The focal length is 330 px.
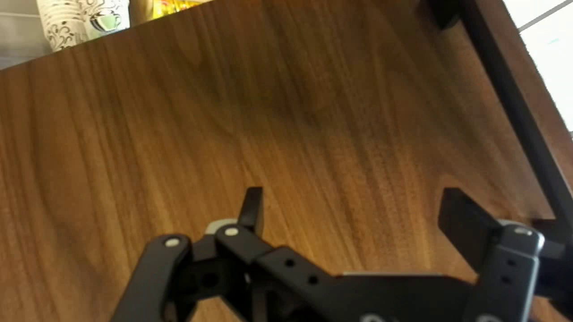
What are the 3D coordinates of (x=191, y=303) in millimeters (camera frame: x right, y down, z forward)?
(-32, 47, 110)

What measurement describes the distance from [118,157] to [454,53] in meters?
0.261

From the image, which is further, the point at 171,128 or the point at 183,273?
the point at 171,128

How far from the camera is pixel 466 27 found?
0.742 ft

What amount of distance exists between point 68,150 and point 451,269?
28.0 centimetres

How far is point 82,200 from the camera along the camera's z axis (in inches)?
9.12

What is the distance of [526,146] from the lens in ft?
0.676

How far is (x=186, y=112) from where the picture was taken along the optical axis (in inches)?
9.59

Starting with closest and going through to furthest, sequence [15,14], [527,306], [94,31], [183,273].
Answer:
1. [527,306]
2. [183,273]
3. [94,31]
4. [15,14]

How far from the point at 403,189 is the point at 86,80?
24.7cm

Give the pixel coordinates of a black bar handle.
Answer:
[515, 103]

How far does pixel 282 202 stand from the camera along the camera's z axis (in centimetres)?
23.0

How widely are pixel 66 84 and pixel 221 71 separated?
11.6 centimetres

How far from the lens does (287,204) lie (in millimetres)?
230

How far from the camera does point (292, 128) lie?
0.241 metres

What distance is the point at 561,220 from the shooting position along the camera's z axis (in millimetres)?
198

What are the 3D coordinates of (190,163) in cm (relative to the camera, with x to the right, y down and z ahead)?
(-7.1, 0.1, 23.6)

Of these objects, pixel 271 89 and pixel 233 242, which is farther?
pixel 271 89
